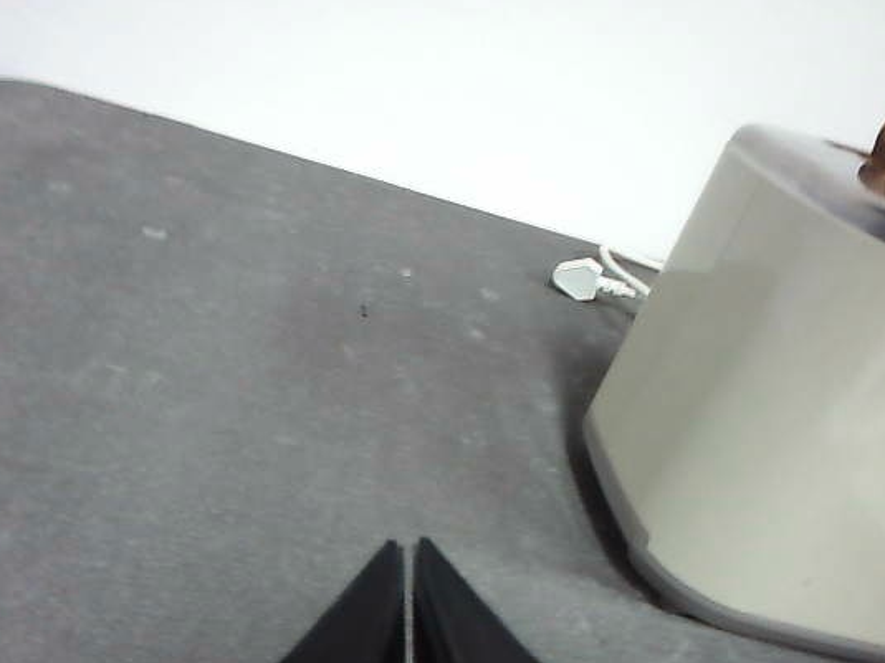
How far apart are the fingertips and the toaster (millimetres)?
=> ~200 millimeters.
